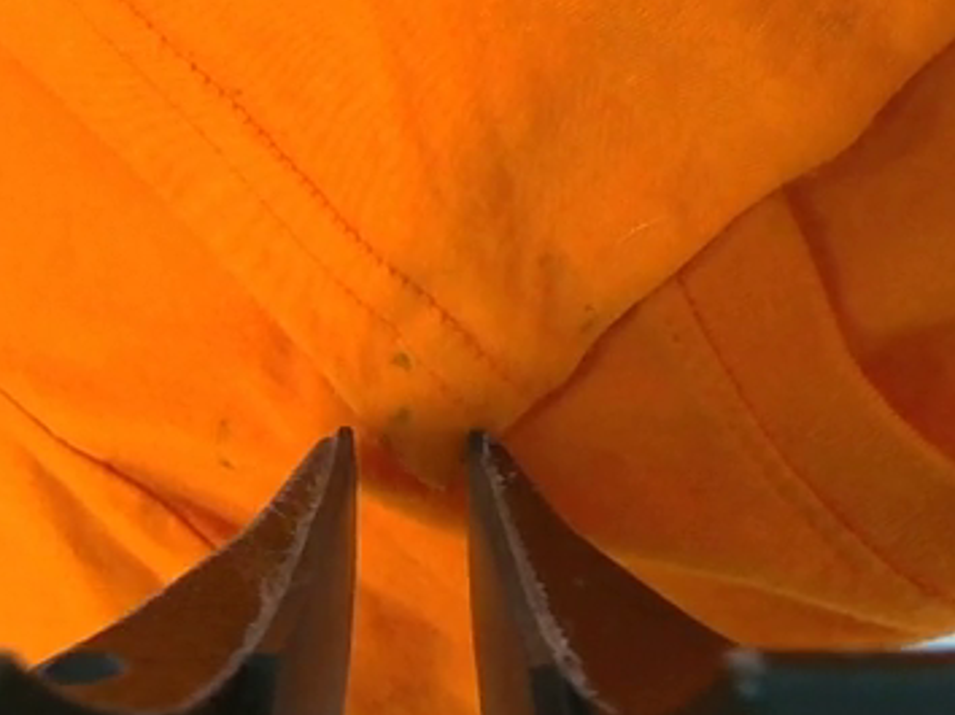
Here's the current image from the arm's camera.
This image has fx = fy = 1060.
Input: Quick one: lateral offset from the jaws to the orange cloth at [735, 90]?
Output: Right 37 millimeters.
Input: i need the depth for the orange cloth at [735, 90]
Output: About 118 millimeters.
